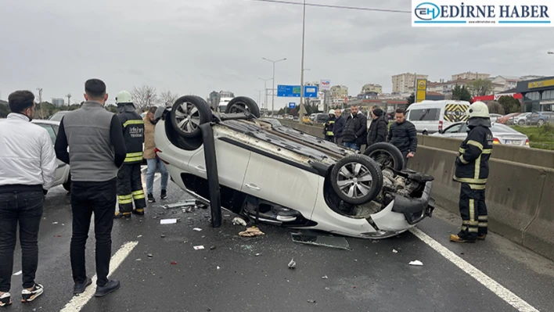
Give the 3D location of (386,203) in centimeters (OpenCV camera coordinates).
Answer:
(134, 59, 457)

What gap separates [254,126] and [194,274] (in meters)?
2.61

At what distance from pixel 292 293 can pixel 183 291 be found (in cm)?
97

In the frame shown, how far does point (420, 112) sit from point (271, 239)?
15.3 m

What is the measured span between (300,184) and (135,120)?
2.72 metres

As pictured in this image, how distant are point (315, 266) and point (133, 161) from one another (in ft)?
10.6

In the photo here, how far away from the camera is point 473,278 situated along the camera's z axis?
144 inches

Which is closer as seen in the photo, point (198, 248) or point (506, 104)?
point (198, 248)

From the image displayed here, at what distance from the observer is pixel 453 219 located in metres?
5.77

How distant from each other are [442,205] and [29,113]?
20.1 feet

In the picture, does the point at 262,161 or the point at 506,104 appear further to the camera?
the point at 506,104

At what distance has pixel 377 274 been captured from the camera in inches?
147

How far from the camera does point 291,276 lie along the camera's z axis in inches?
143

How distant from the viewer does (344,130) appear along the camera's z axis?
9.49 metres

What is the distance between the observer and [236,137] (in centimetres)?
479

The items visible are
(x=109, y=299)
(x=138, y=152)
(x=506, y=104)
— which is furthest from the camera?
(x=506, y=104)

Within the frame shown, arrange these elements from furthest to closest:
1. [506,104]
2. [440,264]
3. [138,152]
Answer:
1. [506,104]
2. [138,152]
3. [440,264]

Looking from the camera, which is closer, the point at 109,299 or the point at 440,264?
the point at 109,299

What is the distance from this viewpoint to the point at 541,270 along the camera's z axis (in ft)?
12.6

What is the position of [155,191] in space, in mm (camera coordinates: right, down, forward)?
(-2394, 708, 7309)

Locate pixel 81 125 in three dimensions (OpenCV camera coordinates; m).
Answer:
(-1.64, -0.26, 3.12)

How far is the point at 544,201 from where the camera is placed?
14.1 feet

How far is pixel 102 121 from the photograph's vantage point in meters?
3.17
